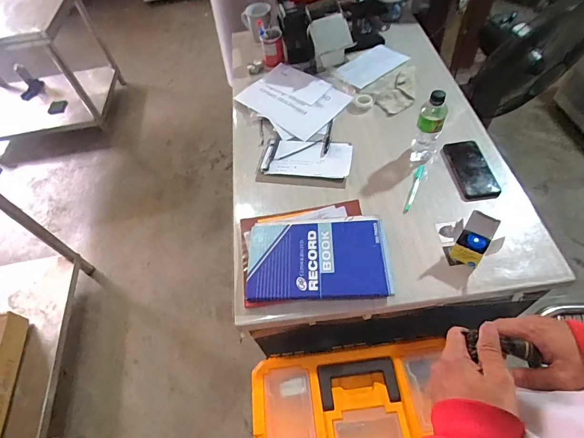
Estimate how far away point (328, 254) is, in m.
0.71
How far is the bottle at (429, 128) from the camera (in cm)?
81.4
